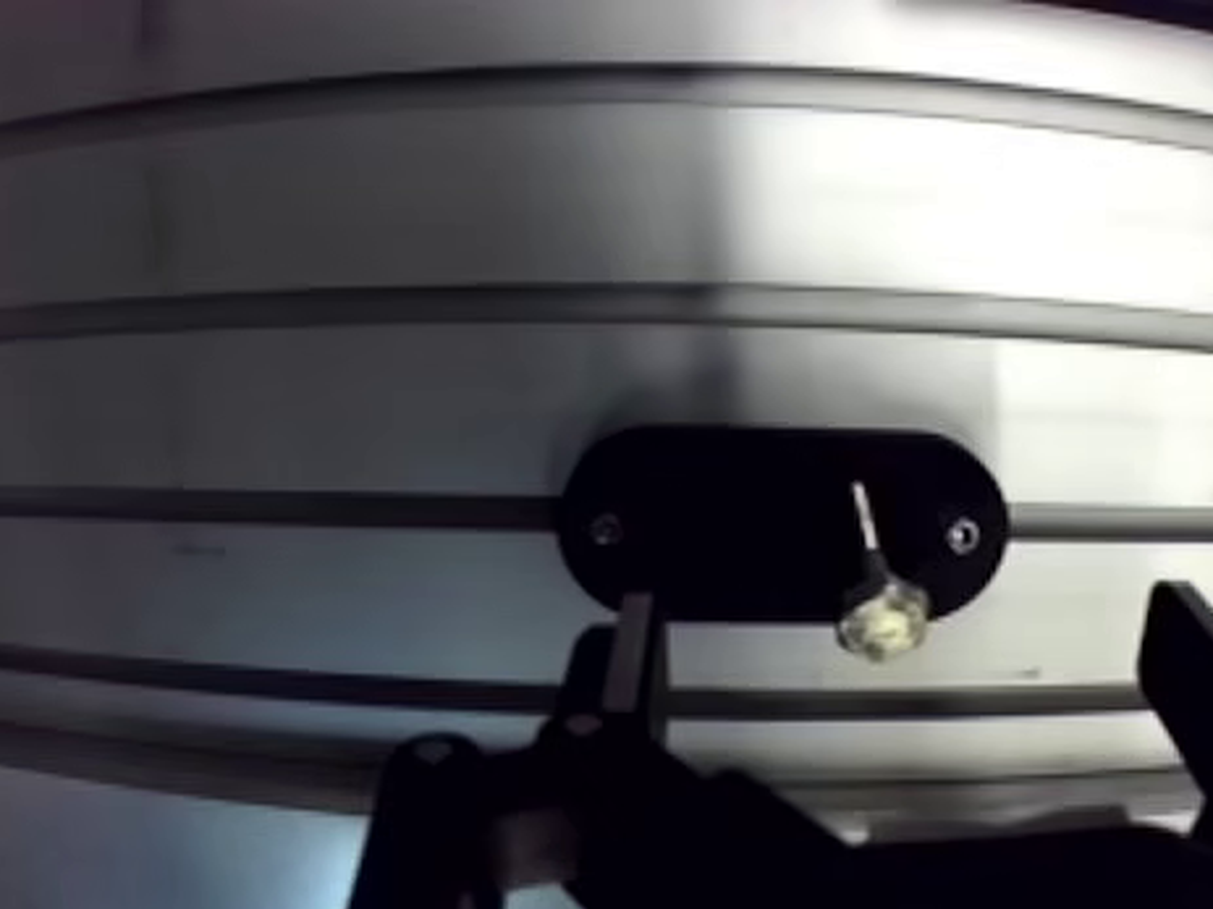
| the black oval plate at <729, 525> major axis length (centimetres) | 10.3 |
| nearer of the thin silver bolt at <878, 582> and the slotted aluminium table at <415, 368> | thin silver bolt |
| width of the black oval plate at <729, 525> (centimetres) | 4.3 |
